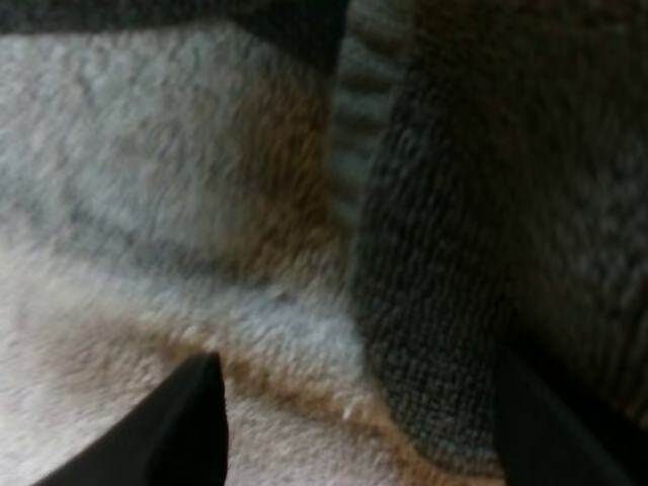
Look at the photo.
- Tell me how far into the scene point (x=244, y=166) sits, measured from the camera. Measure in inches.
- 5.1 inches
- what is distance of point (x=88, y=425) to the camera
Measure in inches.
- 6.1 inches
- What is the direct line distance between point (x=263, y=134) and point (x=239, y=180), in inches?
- 0.4 inches
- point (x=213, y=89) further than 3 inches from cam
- Yes
